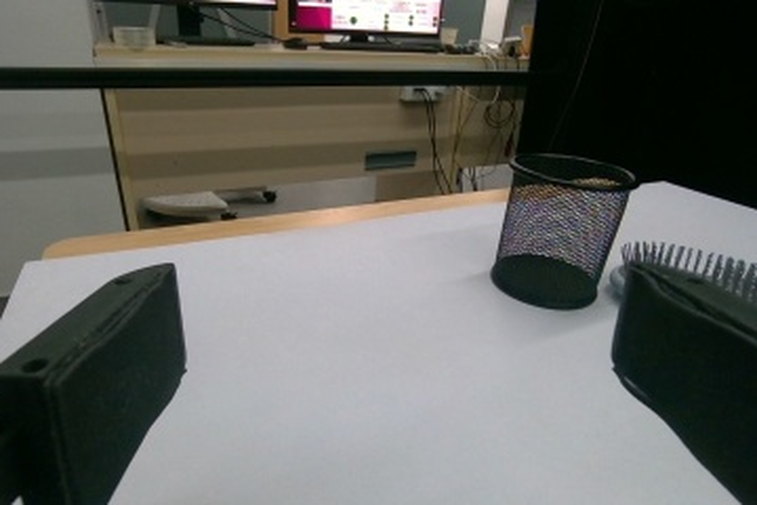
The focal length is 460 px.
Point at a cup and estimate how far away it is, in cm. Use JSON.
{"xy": [570, 190], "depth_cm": 30.3}
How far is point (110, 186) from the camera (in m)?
1.299
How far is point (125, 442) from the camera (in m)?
0.071
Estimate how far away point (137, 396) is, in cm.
7.5
